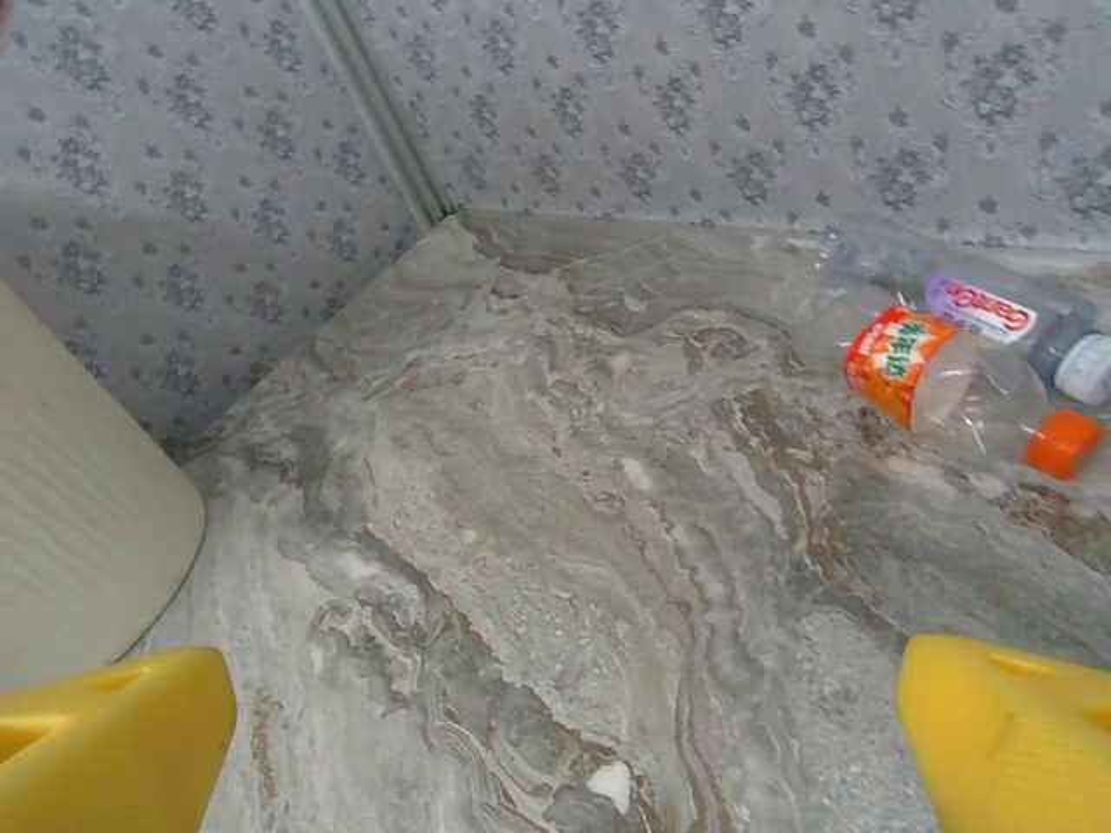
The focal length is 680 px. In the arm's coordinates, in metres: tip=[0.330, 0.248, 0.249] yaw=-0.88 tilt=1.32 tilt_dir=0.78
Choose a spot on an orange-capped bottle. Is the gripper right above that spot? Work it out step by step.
Orange-capped bottle: pixel (938, 379)
Going straight down, the gripper lands: below the picture
Gap right in the picture ≈ 0.139 m
Gap up in the picture ≈ 0.214 m
Picture right, in the arm's axes = (cos(yaw), sin(yaw)) = (cos(-0.88), sin(-0.88)) = (0.637, -0.771)
Picture up, in the arm's axes = (-sin(yaw), cos(yaw)) = (0.771, 0.637)
Move = gap right * picture right + gap up * picture up = 0.139 * (0.637, -0.771) + 0.214 * (0.771, 0.637) = (0.254, 0.029) m
New position = tip + move = (0.330, 0.248) + (0.254, 0.029) = (0.584, 0.277) m
Distance to move = sqrt(0.254^2 + 0.029^2) = 0.256 m
Lined up (within 0.02 m)? 0.256 >= 0.02, so no
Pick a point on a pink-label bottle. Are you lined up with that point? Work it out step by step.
Pink-label bottle: pixel (993, 316)
Going straight down, the gripper lands: below the picture
Gap right in the picture ≈ 0.180 m
Gap up in the picture ≈ 0.247 m
Picture right, in the arm's axes = (cos(yaw), sin(yaw)) = (cos(-0.88), sin(-0.88)) = (0.637, -0.771)
Picture up, in the arm's axes = (-sin(yaw), cos(yaw)) = (0.771, 0.637)
Move = gap right * picture right + gap up * picture up = 0.180 * (0.637, -0.771) + 0.247 * (0.771, 0.637) = (0.305, 0.019) m
New position = tip + move = (0.330, 0.248) + (0.305, 0.019) = (0.635, 0.267) m
Distance to move = sqrt(0.305^2 + 0.019^2) = 0.306 m
Lined up (within 0.02 m)? 0.306 >= 0.02, so no
